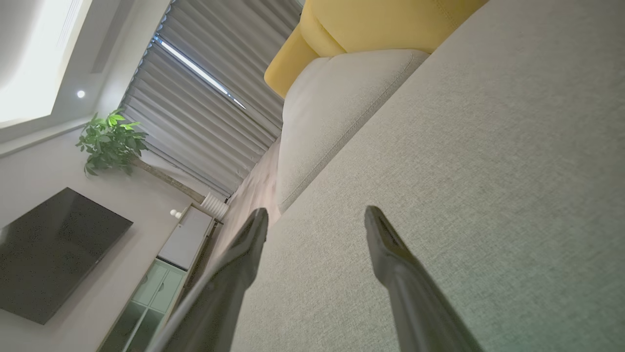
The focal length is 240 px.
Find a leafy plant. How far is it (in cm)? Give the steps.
Pixel: (111, 142)
Endpoints: (111, 112), (111, 168)
Apparent size = 168 - 112 = 56 px
Physical size ≈ 67.8 cm
Distance from the camera = focal length × physical size / apparent size = 240 × 67.8 / 56 = 290.6 cm
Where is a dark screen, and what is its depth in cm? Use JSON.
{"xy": [54, 249], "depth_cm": 189.3}
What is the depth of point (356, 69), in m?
0.751
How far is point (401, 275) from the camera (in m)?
0.072
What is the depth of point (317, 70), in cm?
150.1
